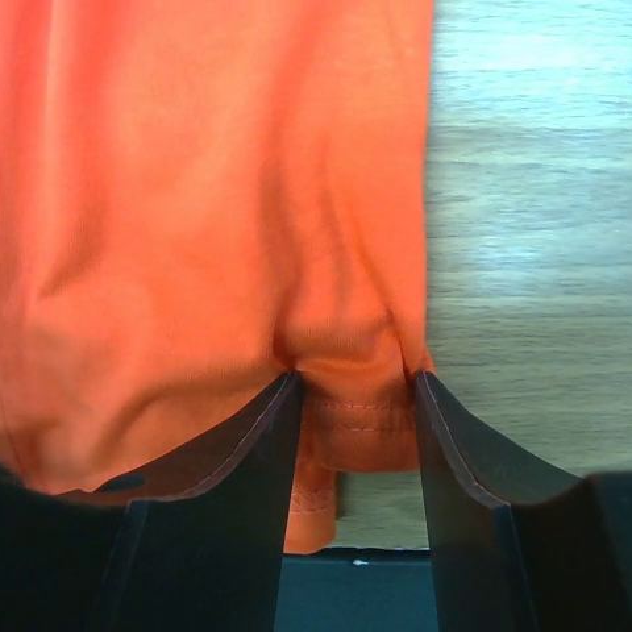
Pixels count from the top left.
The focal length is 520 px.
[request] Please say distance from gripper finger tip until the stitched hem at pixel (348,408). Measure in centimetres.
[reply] 0.9 centimetres
